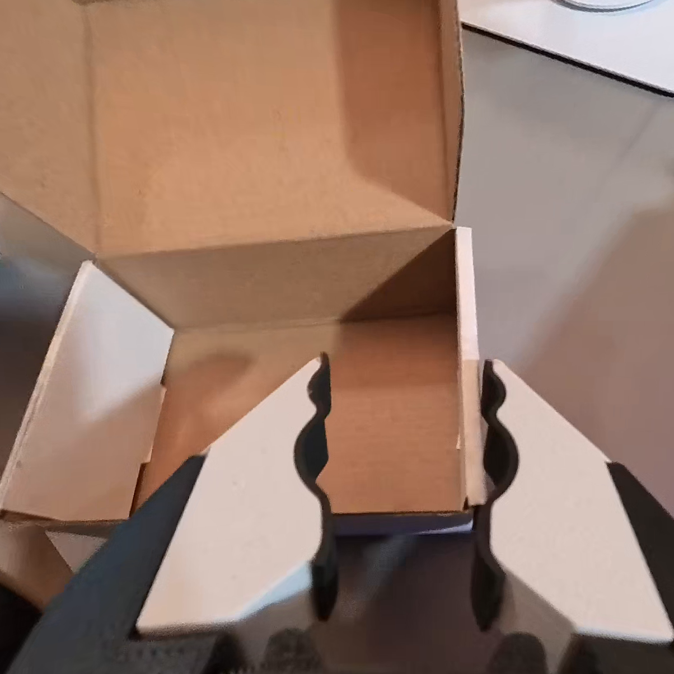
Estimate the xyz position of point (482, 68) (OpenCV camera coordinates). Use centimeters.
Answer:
(9.6, -16.7, 30.2)

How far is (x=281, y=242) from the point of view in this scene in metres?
0.18

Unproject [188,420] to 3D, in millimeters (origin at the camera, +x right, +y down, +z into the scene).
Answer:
(-65, 41, 217)

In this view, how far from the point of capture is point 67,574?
0.29 metres

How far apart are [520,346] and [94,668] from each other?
18.2 centimetres

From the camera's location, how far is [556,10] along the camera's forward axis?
0.31 meters

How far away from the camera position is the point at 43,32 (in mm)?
204

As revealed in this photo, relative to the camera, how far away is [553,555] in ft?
0.21

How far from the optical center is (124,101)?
213 mm

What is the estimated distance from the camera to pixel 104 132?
0.21 m

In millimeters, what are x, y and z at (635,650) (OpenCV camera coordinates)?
(39, 41, 48)

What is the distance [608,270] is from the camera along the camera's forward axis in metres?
0.20

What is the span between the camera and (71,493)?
0.586 ft
